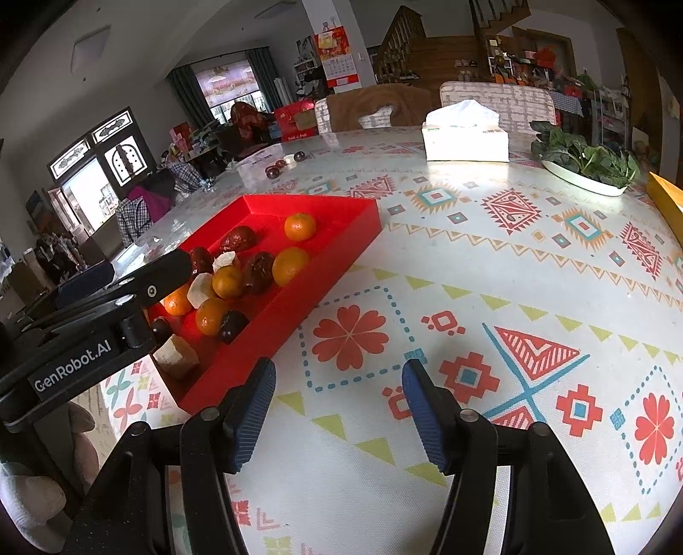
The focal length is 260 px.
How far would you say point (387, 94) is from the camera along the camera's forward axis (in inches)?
27.79

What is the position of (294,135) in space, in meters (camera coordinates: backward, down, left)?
(-2.425, -1.721, 0.464)

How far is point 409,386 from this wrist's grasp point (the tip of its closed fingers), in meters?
0.040

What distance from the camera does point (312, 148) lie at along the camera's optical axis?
0.627 meters

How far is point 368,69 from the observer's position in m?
1.903

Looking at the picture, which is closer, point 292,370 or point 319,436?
point 319,436

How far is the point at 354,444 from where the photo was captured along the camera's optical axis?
0.126m

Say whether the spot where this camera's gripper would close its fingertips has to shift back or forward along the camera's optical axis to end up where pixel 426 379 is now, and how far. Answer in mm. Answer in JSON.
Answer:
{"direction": "back", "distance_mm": 35}

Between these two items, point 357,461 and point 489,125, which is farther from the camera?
point 489,125

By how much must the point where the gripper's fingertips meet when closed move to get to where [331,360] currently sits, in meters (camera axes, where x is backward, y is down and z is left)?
(-0.040, 0.006, 0.005)

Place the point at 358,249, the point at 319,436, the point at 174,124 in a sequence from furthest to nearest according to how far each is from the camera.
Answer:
the point at 174,124
the point at 358,249
the point at 319,436

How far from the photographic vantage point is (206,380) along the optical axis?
0.141 meters

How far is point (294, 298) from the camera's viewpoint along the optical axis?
18.5cm

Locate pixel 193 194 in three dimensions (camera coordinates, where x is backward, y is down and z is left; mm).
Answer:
(-713, -327, 466)

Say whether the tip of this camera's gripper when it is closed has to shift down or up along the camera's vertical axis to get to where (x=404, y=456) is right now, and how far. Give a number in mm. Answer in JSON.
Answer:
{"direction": "down", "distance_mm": 46}

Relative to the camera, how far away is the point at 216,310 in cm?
19.6

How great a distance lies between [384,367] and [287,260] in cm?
11.1

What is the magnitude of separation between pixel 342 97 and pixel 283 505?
1107mm

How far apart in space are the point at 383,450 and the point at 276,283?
0.167m

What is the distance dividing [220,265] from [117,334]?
0.664 ft

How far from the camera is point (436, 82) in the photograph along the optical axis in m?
2.408

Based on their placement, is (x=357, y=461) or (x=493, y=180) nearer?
(x=357, y=461)

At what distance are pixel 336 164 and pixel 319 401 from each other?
435mm

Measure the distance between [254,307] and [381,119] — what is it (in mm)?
877

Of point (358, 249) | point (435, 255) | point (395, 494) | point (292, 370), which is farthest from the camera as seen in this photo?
point (358, 249)

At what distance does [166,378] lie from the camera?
15.5 centimetres

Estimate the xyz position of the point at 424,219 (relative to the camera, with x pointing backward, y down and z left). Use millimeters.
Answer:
(-252, -78, -90)
